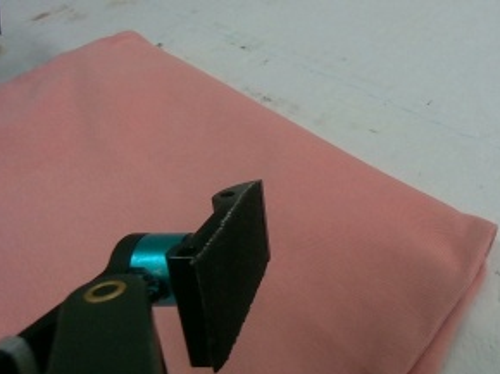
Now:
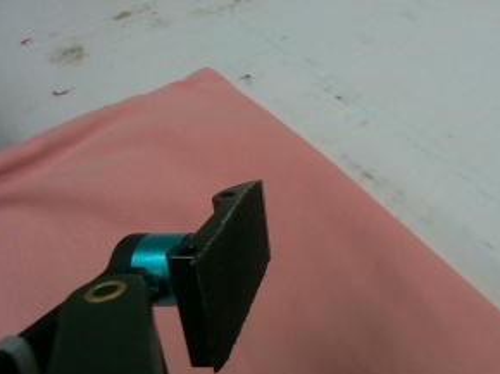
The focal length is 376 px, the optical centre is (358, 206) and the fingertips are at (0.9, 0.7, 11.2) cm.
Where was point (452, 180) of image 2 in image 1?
[343, 90]
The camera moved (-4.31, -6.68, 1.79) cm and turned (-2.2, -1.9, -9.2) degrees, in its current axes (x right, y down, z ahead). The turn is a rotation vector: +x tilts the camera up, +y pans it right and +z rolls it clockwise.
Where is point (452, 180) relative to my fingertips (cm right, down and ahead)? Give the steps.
Match in image 1: (343, 90)
Lens distortion: small
Without the rotation = (343, 90) rotated by (2.2, 1.9, 9.2) degrees = (375, 74)
Shift in y = 74 − 180 = -106 px
Pixels from centre = 74 − 206 = -132 px
Depth = (focal length × move down − pixels from centre × move ahead) / shift = (376 × (-6.68) − (-132) × 1.79) / (-106) = (-2511.68 − (-236.28)) / (-106) = -2275.4 / (-106) = 21.5 cm
Right of the camera = (x − centre x) × depth / focal length = (452 − 358) × 21.5 / 376 = 5.4 cm
Down from the camera = (y − centre y) × depth / focal length = (180 − 206) × 21.5 / 376 = -1.5 cm
Offset = (right, down, depth) − fingertips = (5.4, -1.5, 21.5) − (0.9, 0.7, 11.2) = (4.5, -2.2, 10.3) cm
Would the fingertips close on that exact spot? no
